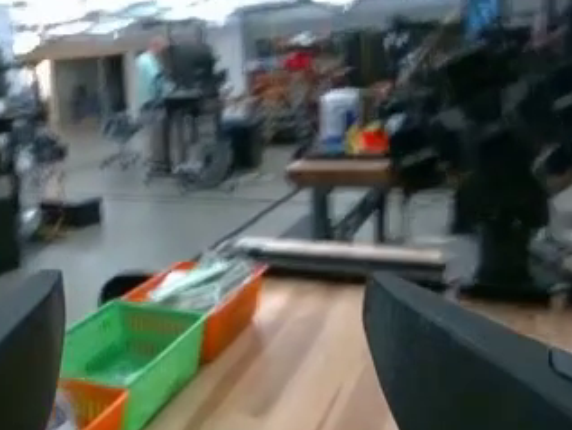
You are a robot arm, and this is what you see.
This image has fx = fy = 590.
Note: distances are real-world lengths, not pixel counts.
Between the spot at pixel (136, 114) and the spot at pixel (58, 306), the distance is 5.63 meters.
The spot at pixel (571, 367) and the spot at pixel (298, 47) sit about 5.32 meters from each other.
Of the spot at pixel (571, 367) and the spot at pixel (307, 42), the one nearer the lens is the spot at pixel (571, 367).
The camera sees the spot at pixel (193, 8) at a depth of 5.14 meters.
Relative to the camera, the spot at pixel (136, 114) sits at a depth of 5.45 meters.
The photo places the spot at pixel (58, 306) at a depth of 0.09 meters.
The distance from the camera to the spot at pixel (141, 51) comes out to 5.29 meters.
